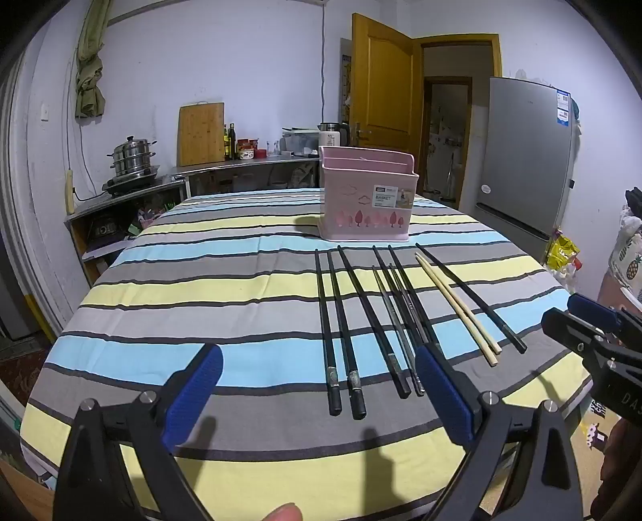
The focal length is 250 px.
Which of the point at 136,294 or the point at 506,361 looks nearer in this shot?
the point at 506,361

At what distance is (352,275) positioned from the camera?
28.3 cm

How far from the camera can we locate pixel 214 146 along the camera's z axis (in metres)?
1.358

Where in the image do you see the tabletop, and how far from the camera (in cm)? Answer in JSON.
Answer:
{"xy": [180, 289], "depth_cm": 25.3}

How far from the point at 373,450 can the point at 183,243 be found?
370 mm

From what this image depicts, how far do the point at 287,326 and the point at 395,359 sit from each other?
9.7cm

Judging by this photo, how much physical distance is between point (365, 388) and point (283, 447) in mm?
71

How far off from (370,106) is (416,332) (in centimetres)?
184.5

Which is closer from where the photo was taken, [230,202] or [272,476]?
[272,476]

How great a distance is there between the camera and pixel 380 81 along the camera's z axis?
4.592 feet

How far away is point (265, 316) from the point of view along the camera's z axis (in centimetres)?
22.2

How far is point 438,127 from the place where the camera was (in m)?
3.082

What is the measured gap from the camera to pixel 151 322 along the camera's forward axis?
205 mm

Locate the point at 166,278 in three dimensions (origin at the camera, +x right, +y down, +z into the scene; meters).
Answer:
(-0.190, 0.004, 0.270)

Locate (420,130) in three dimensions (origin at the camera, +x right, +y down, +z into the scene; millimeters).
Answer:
(937, -1317, 1827)

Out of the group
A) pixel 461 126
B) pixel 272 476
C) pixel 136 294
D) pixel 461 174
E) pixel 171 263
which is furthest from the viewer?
pixel 461 126

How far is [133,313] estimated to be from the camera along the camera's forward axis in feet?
0.697

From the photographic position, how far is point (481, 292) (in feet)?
0.851
